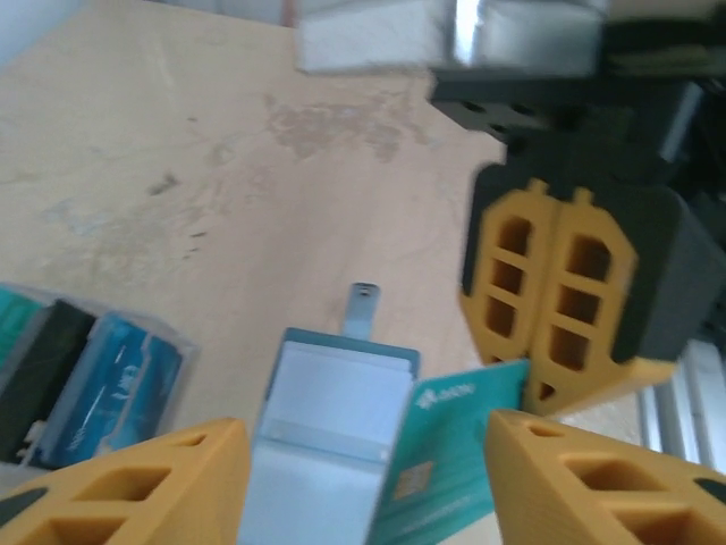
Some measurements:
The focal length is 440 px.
Let me know whether the spot at (356, 199) is farther from the camera than 1000 millimetres. Yes or no?
no
Let me know whether the spot at (52, 439) is farther from the camera than 400 millimetres. Yes or no?
no
Let me know whether the spot at (347, 269) is farther from the camera than 610 millimetres. Yes or no?
no
Let me know whether the spot at (324, 416) is farther from the camera than 400 millimetres. Yes or no?
no
Let me know whether the spot at (489, 341) is farther from the camera than 70 millimetres. Yes or no?
yes
Let me know whether the spot at (140, 92) is farther from the camera than 200 millimetres. Yes or no?
yes
Calculate the distance from the spot at (52, 439) to the spot at (560, 324). Report lengths in mm. Roughly is fine. Just the number.
269
